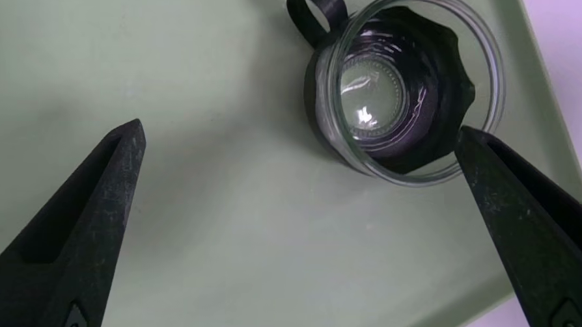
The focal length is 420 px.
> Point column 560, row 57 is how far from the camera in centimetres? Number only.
24.3
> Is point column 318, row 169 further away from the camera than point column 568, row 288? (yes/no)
Yes.
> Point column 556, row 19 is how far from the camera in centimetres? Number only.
24.0
